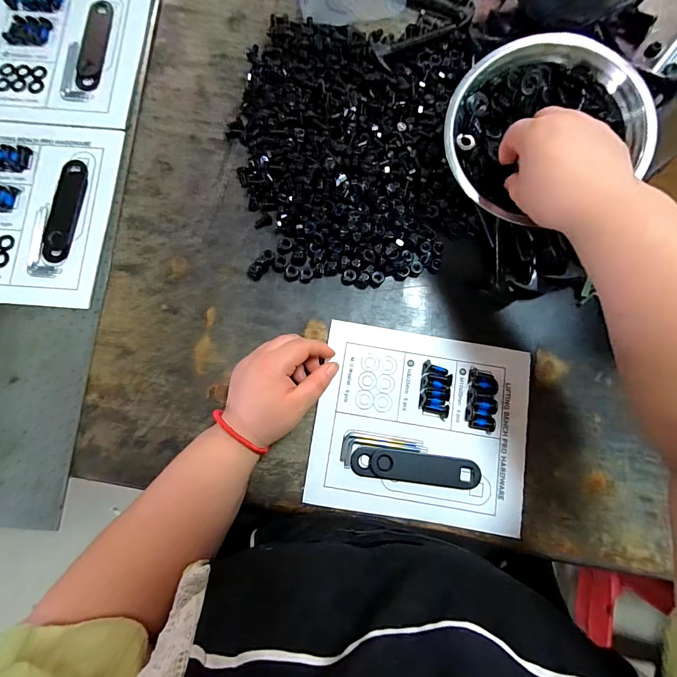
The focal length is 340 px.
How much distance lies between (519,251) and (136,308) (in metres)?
0.441

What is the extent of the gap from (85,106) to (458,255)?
0.499 m

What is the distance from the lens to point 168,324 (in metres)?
0.388

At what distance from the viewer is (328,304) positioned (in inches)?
15.70

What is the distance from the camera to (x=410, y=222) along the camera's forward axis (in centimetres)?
40.7

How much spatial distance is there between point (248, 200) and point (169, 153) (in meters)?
0.120

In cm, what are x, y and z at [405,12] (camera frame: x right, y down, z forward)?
(8.8, -43.7, 46.4)

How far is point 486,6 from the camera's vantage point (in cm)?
46.4

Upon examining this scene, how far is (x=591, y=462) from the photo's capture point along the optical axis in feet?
1.247

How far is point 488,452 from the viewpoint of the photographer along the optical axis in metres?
0.371

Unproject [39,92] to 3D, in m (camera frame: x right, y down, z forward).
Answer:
(-0.377, -0.310, 0.425)

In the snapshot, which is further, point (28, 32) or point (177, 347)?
point (28, 32)

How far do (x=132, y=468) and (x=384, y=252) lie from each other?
36.0 cm

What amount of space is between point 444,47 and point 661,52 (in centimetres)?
28.8

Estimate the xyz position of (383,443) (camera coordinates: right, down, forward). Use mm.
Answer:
(47, 112, 368)

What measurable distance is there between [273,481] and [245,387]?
0.115 metres

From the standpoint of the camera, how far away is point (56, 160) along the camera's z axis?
1.317 feet

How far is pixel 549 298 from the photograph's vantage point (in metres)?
0.398

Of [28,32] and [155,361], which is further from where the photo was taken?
[28,32]

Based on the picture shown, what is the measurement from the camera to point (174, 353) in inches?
15.11
